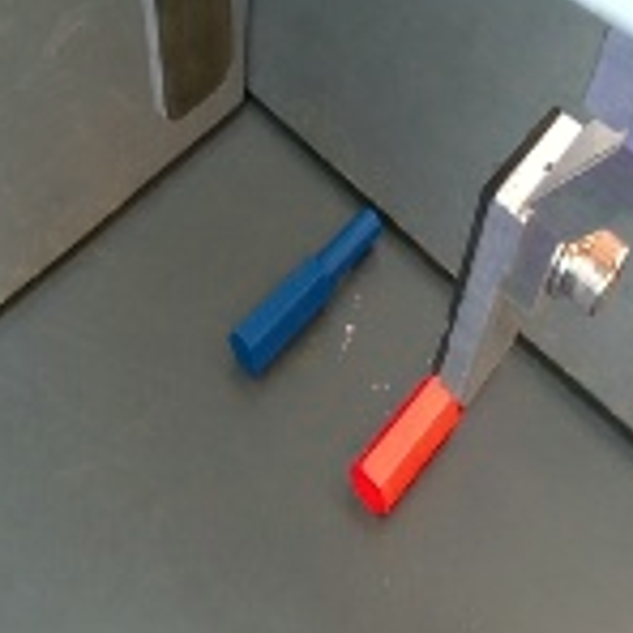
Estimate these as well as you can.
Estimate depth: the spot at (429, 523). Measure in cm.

The depth is 31.3 centimeters.

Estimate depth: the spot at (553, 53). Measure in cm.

The depth is 35.4 centimeters.

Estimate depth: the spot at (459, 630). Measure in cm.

The depth is 29.0 centimeters.

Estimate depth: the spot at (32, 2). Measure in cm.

The depth is 35.6 centimeters.

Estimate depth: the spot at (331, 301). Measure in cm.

The depth is 37.2 centimeters.

